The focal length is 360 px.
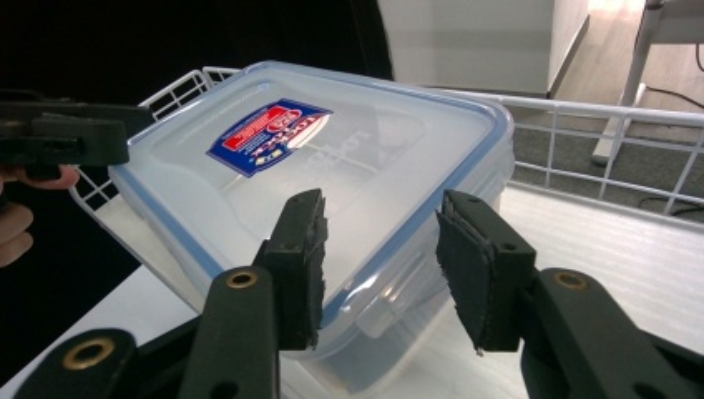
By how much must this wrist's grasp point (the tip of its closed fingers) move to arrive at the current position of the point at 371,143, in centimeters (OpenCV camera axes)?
(0.2, -3.7, 9.0)

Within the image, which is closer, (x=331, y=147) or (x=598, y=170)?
(x=331, y=147)

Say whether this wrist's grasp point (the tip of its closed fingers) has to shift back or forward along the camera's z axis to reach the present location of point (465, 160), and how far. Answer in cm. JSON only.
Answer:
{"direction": "forward", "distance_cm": 5.8}

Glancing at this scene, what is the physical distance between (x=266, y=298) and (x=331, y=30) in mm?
1485

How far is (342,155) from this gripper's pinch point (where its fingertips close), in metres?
0.096

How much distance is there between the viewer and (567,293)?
6.3 centimetres

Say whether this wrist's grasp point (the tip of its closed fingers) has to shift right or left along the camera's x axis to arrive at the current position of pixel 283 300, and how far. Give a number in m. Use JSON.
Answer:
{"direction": "left", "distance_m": 0.022}

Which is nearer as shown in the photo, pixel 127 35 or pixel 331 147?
pixel 331 147

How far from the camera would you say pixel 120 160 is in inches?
7.68

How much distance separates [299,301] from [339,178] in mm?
120

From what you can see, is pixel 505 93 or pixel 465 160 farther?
pixel 505 93

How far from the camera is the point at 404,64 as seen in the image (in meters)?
1.755

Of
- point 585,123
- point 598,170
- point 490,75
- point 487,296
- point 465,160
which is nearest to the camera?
point 487,296

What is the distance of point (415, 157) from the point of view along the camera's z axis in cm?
18.6

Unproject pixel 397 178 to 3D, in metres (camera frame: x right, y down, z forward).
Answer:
(0.023, -0.010, 0.179)

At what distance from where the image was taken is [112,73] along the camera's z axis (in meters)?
0.954

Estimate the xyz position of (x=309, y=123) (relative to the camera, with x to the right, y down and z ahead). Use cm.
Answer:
(-2.7, -4.8, 23.2)

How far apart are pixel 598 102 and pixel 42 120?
1808mm

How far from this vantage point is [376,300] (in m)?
0.104

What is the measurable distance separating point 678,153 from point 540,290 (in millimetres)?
1586

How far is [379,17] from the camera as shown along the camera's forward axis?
1.543 m

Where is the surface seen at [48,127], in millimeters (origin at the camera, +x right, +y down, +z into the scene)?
(-152, -36, 180)

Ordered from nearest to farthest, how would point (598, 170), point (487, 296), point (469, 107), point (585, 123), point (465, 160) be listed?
point (487, 296) → point (465, 160) → point (469, 107) → point (598, 170) → point (585, 123)

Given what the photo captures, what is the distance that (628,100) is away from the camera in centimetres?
137.4

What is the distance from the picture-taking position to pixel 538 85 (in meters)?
1.524

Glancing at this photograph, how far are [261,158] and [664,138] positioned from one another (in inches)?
62.71

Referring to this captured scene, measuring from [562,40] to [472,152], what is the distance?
1.700m
